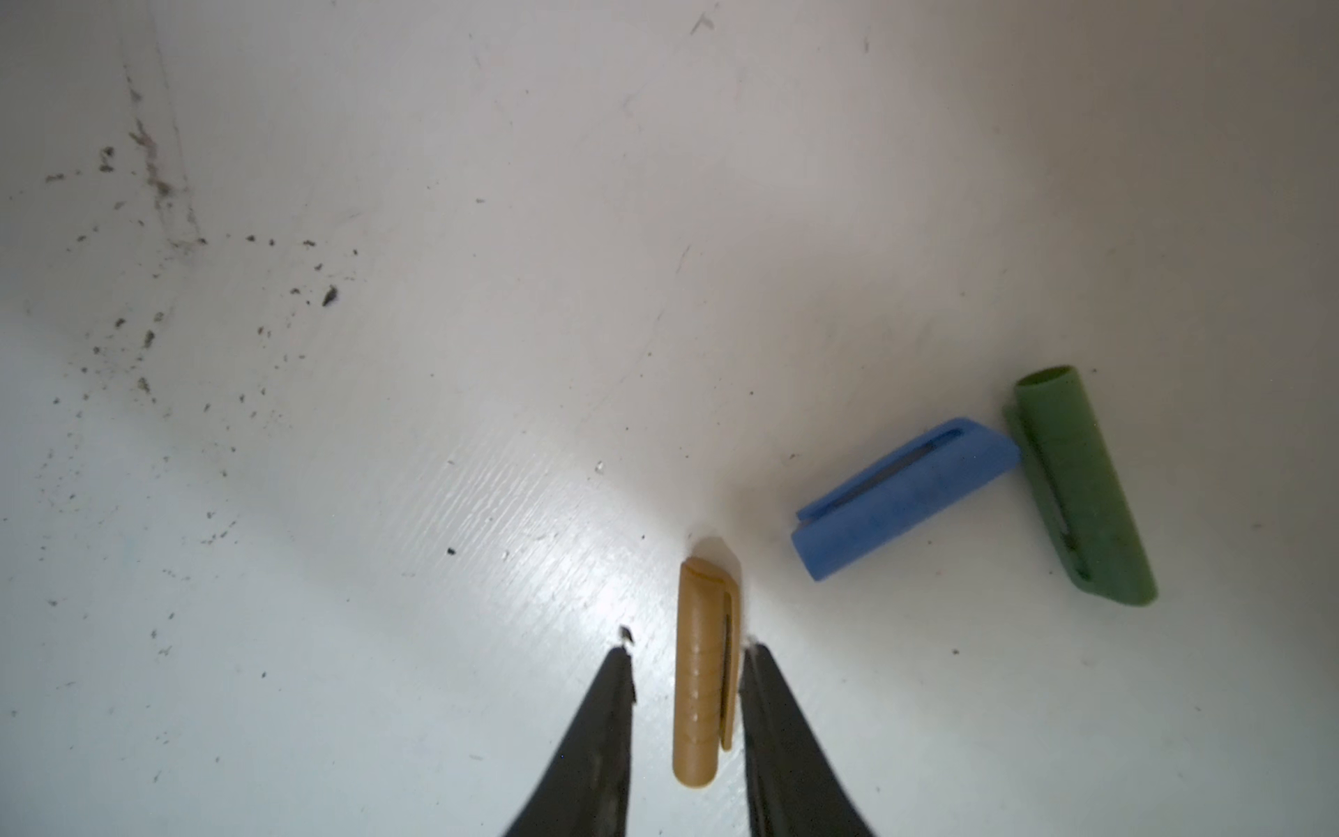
Query: Which side of the orange-brown pen cap at x=708, y=591 is the blue pen cap at x=950, y=460 on in the image, left or right?
Result: right
Query: Picture-wise, does getting the orange-brown pen cap at x=708, y=591 to the blue pen cap at x=950, y=460 require moving it down or up?
Result: up
